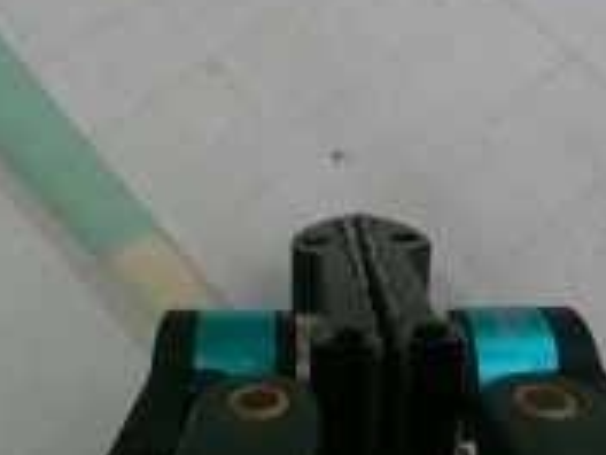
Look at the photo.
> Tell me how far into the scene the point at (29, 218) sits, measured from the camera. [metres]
Roughly 0.121m
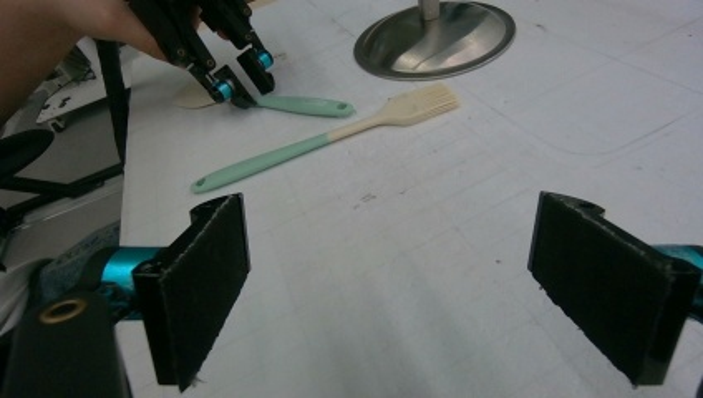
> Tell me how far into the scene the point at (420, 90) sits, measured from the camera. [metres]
Roughly 0.276m
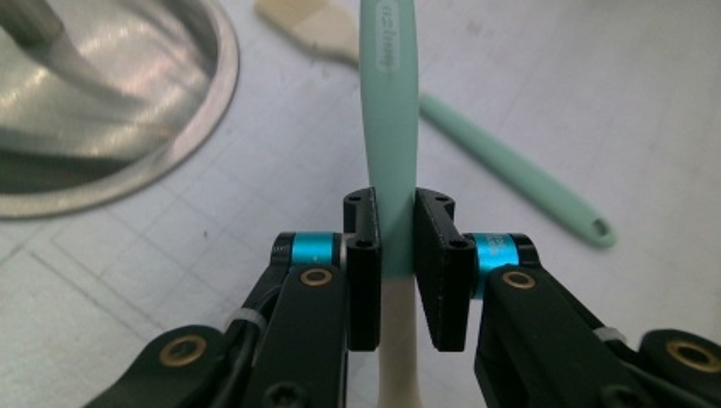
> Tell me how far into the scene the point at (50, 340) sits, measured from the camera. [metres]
Roughly 0.120m
